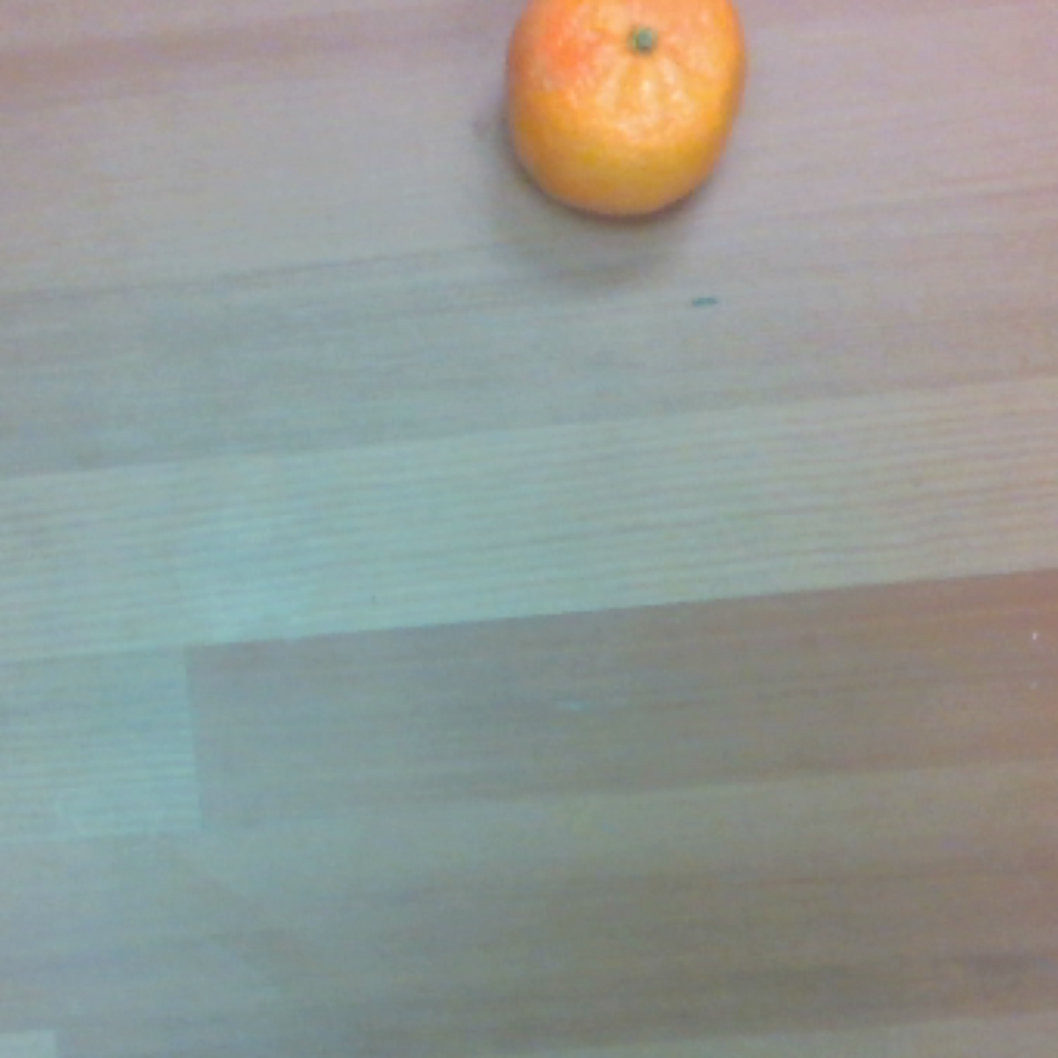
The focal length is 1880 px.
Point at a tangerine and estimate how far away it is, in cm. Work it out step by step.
Position in the image: (622, 97)
Opposite edges: (510, 103), (739, 103)
Span in the image = 739 - 510 = 229 px
True span ≈ 4.8 cm
Distance = focal length * true span / span in the image = 1880 * 4.8 / 229 = 39.4 cm
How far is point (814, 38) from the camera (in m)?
0.421
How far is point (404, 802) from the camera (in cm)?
41.3
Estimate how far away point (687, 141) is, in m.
0.395
